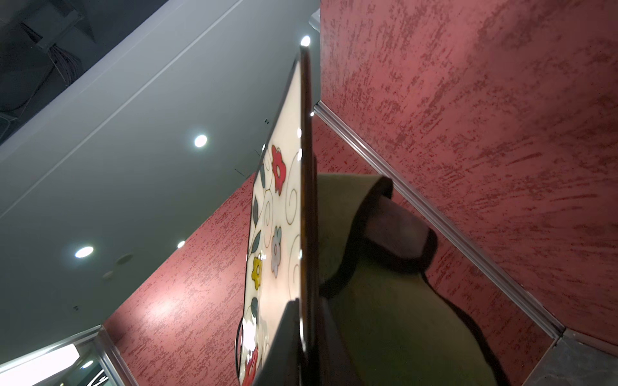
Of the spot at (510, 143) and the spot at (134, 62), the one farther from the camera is the spot at (134, 62).
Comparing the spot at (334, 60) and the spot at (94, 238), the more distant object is the spot at (94, 238).
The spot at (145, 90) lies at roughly 142.3 centimetres from the camera.
